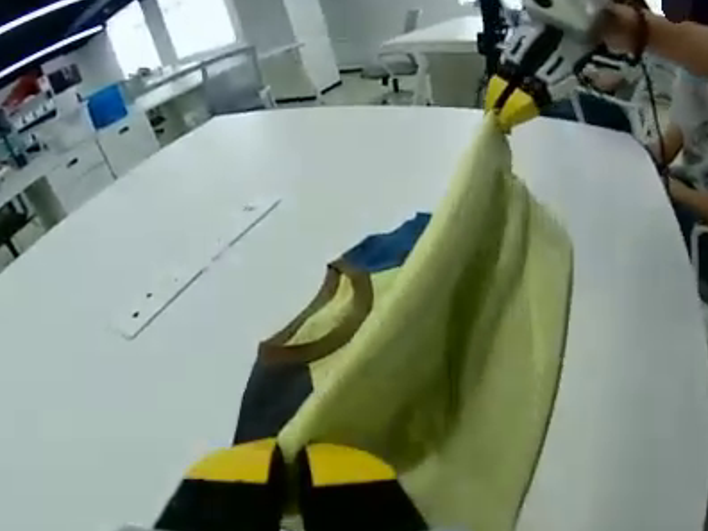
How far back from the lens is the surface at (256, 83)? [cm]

around 242.4 cm

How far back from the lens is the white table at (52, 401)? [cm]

around 30.1 cm

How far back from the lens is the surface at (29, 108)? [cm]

around 394.0 cm

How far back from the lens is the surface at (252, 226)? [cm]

around 51.1 cm

